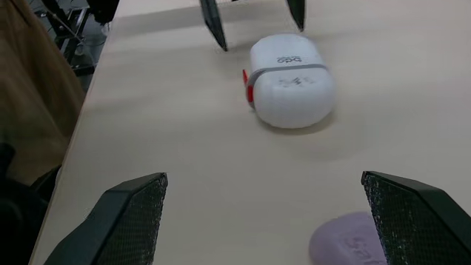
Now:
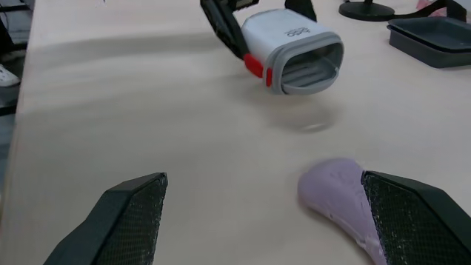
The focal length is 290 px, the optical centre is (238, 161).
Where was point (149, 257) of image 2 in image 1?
on the gripper
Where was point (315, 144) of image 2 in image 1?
hidden
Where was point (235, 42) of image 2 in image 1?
moved
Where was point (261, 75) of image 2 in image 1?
moved
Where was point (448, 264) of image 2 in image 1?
on the gripper
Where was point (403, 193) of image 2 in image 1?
on the gripper
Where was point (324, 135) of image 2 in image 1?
hidden
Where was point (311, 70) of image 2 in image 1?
moved
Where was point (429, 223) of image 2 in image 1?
on the gripper
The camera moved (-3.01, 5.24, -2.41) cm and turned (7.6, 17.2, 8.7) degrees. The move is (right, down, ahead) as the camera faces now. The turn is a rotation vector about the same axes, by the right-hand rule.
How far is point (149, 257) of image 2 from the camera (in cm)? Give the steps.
Match in image 1: it moves with the camera, so can't triangulate
Depth ~ 8.3 cm
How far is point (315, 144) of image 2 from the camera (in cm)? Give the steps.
Match in image 1: hidden, so can't triangulate
Depth ~ 23.8 cm
